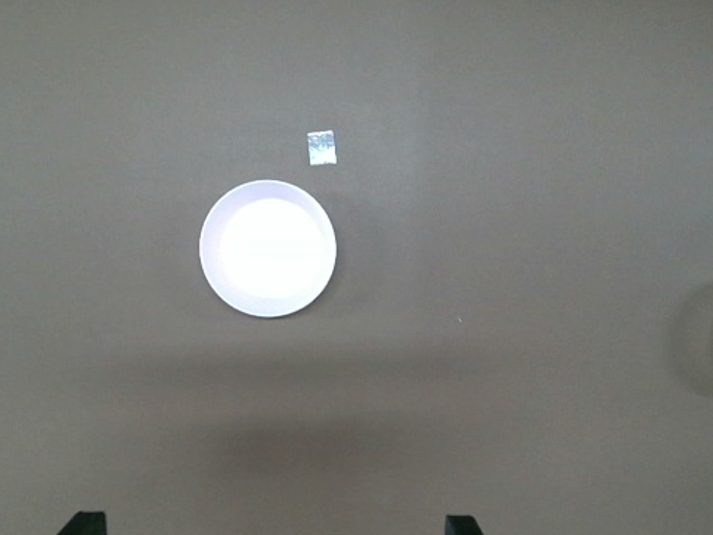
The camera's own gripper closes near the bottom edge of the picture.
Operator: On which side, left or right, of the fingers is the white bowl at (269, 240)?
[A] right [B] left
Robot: [B] left
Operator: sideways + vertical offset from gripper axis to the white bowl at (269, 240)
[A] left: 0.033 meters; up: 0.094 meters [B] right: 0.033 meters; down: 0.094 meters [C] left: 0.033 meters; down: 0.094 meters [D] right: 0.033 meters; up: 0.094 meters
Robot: [A] left: 0.033 meters; up: 0.094 meters
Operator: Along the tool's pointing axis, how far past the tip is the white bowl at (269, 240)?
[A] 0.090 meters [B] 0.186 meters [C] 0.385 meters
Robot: [C] 0.385 meters
